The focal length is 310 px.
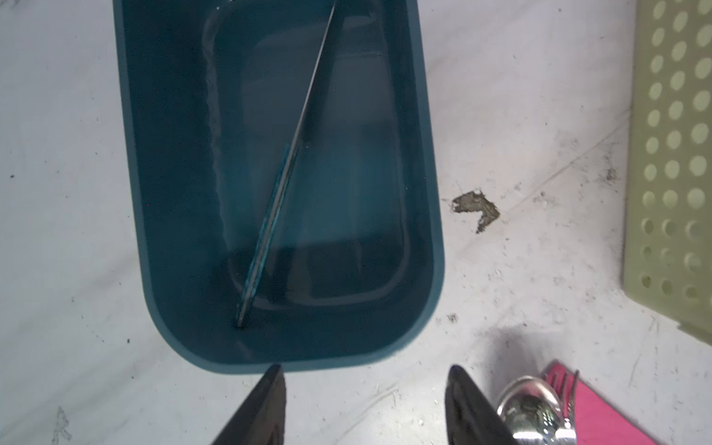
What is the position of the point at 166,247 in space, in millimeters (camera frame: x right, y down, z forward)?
(-112, 14, 192)

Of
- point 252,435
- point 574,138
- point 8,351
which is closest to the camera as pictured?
point 252,435

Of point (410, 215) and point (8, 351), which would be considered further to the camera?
point (8, 351)

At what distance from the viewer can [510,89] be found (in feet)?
0.674

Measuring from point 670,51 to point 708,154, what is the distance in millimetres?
62

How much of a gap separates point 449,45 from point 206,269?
0.218 m

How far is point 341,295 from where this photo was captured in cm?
22.8

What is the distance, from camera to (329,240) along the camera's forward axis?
0.743 ft

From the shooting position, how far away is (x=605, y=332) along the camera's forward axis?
0.205 meters

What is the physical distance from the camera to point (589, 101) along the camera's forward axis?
19.8 centimetres

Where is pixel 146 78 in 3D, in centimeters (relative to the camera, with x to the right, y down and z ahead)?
(-12.6, -8.1, 19.1)

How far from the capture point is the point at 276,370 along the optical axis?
0.310 ft

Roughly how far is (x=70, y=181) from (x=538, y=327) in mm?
369

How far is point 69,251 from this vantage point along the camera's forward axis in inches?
10.37

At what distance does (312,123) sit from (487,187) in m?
0.129

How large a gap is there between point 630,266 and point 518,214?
71 millimetres

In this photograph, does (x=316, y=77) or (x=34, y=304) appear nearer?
(x=316, y=77)

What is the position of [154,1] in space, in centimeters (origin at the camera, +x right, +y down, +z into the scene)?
(-12.8, -13.3, 19.9)

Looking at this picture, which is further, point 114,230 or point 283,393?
point 114,230

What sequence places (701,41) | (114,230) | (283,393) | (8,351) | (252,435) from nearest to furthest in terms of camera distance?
(252,435) < (283,393) < (701,41) < (114,230) < (8,351)

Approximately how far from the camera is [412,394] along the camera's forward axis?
8.92 inches

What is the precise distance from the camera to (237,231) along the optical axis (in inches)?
9.27

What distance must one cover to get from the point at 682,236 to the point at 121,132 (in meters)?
0.369
